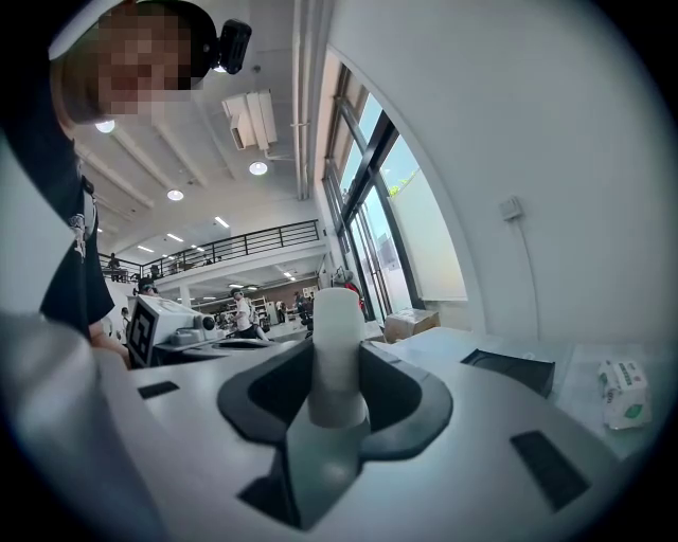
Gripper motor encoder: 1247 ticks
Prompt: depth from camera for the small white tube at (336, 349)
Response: 0.3 feet.

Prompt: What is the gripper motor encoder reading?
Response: The gripper motor encoder reads 1247 ticks.

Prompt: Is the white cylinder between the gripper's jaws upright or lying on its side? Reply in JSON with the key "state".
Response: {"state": "upright"}

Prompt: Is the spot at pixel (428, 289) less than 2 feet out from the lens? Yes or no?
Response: No.

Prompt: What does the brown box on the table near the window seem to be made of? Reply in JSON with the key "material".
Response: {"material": "cardboard"}

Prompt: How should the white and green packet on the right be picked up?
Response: Gently, without squashing it.

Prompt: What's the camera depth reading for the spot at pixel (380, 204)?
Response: 6.6 feet.

